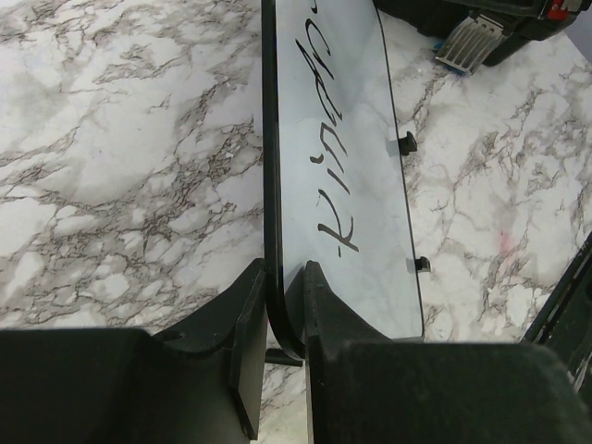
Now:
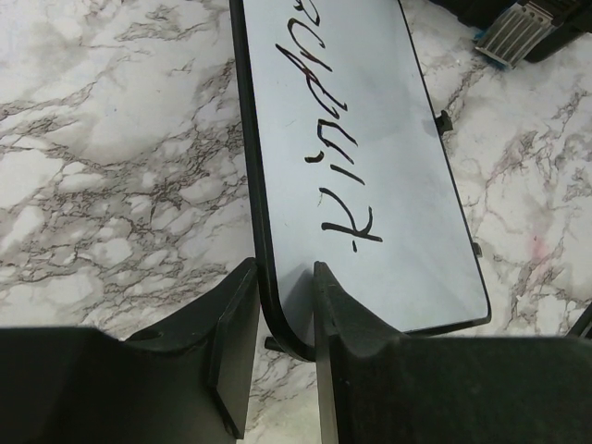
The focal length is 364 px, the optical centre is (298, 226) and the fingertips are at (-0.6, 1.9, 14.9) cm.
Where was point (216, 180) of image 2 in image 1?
[202, 210]
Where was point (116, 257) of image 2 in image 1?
[114, 292]
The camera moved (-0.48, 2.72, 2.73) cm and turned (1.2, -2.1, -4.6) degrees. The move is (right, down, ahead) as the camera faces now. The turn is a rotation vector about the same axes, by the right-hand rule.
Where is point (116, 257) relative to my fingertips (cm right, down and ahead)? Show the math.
Match in image 1: (114, 292)
Lens distortion: small
With the camera's turn undone = (114, 292) rotated by (-1.2, 2.1, 4.6) degrees = (125, 284)
Shift in y = 284 - 257 = 27 px
Pixels from centre = 284 - 226 = 58 px
Depth = (focal length * move down - pixels from centre * move ahead) / shift = (364 * 2.72 - 58 * 2.73) / 27 = (990.08 - 158.34) / 27 = 831.74 / 27 = 30.8 cm
Right of the camera ~ -15.6 cm
Down from the camera ~ 2.7 cm
Offset = (right, down, depth) - fingertips = (-15.6, 2.7, 30.8) - (-0.6, 1.9, 14.9) = (-15.0, 0.8, 15.9) cm
If I closed now, would that point be between the fingertips? no
